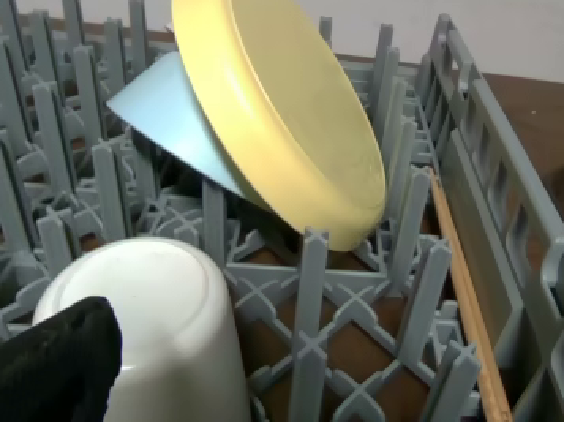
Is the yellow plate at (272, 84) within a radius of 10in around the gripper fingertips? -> yes
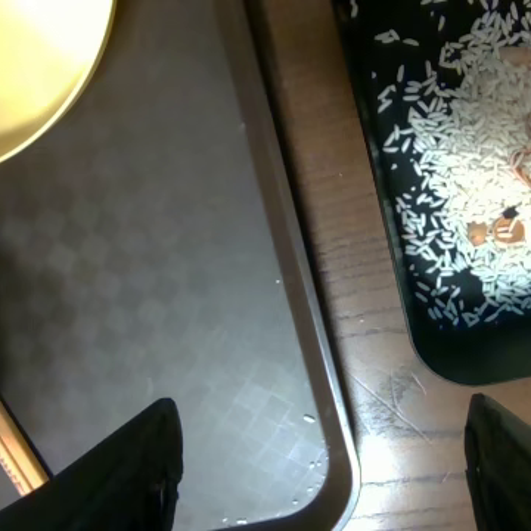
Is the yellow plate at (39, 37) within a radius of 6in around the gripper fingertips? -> no
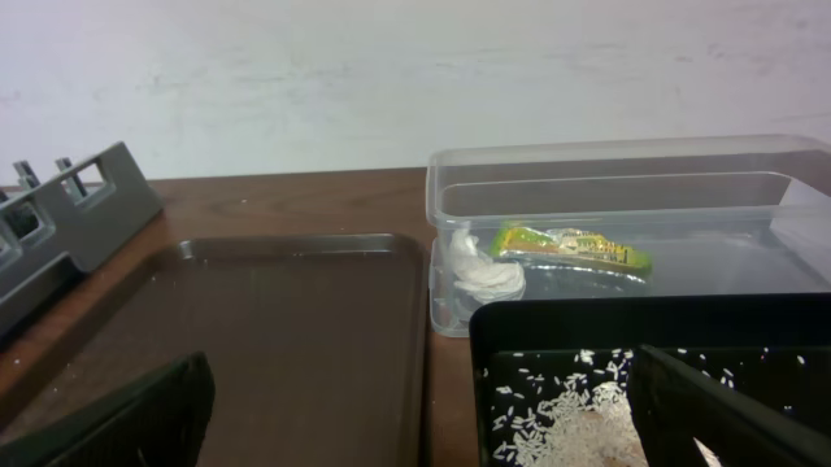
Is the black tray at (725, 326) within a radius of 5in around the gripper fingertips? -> no
